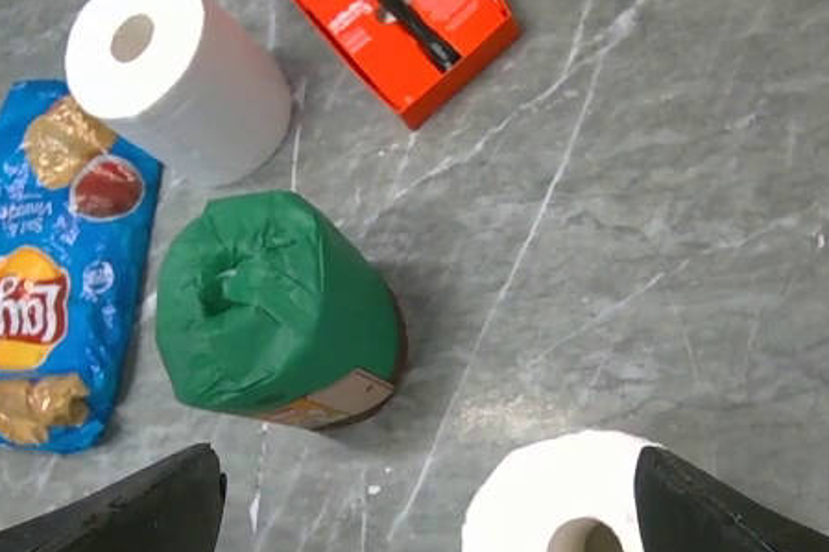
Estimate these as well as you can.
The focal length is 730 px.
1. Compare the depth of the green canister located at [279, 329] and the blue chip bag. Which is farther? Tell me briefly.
The blue chip bag is farther.
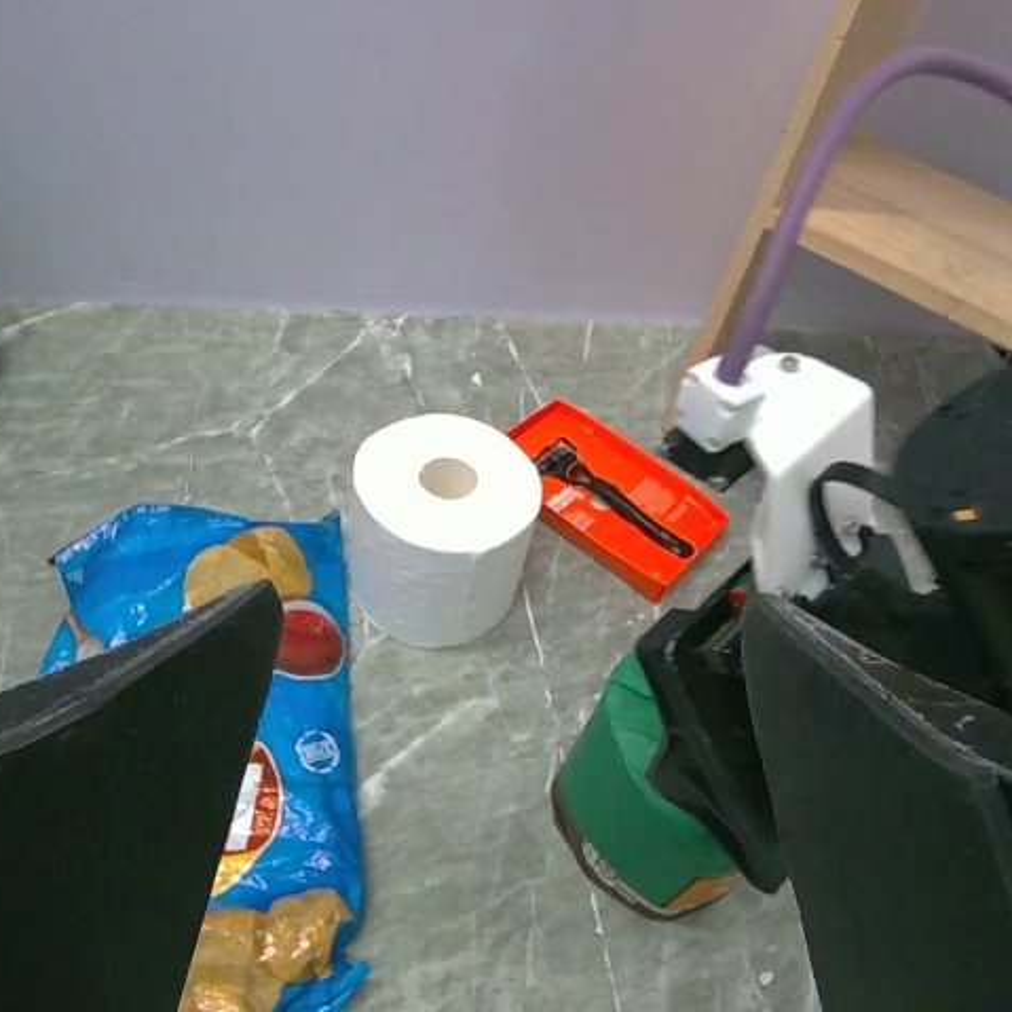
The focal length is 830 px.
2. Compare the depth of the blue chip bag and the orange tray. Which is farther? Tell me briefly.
The orange tray is farther.
